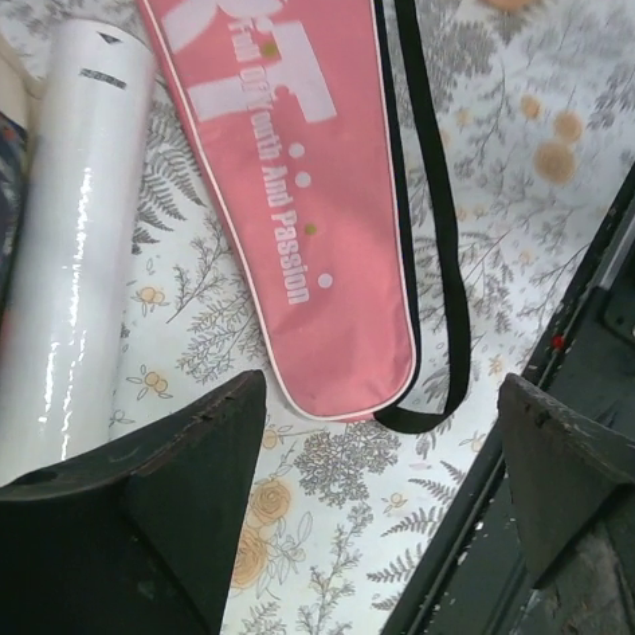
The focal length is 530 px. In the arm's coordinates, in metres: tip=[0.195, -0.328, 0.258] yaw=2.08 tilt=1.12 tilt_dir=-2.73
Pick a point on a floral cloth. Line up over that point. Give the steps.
Floral cloth: pixel (552, 90)
Spot straight below the gripper: (316, 420)
Gap right in the image ≈ 0.203 m
Gap up in the image ≈ 0.302 m
Image right, in the arm's axes = (cos(yaw), sin(yaw)) = (cos(2.08), sin(2.08)) = (-0.487, 0.873)
Image up, in the arm's axes = (-sin(yaw), cos(yaw)) = (-0.873, -0.487)
Move = gap right × image right + gap up × image up = 0.203 × (-0.487, 0.873) + 0.302 × (-0.873, -0.487) = (-0.363, 0.030) m
New position = tip + move = (0.195, -0.328) + (-0.363, 0.030) = (-0.168, -0.298) m
Length of the move = √((-0.363)² + 0.030²) = 0.364 m
Lined up before the move (within 0.02 m)? 0.364 ≥ 0.02, so no
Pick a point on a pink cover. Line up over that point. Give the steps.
Pink cover: pixel (271, 71)
Spot straight below the gripper: (316, 420)
Gap right in the image ≈ -0.047 m
Gap up in the image ≈ 0.261 m
Image right, in the arm's axes = (cos(yaw), sin(yaw)) = (cos(2.08), sin(2.08)) = (-0.487, 0.873)
Image up, in the arm's axes = (-sin(yaw), cos(yaw)) = (-0.873, -0.487)
Move = gap right × image right + gap up × image up = -0.047 × (-0.487, 0.873) + 0.261 × (-0.873, -0.487) = (-0.205, -0.168) m
New position = tip + move = (0.195, -0.328) + (-0.205, -0.168) = (-0.010, -0.496) m
Length of the move = √((-0.205)² + (-0.168)²) = 0.265 m
Lined up before the move (within 0.02 m)? 0.265 ≥ 0.02, so no
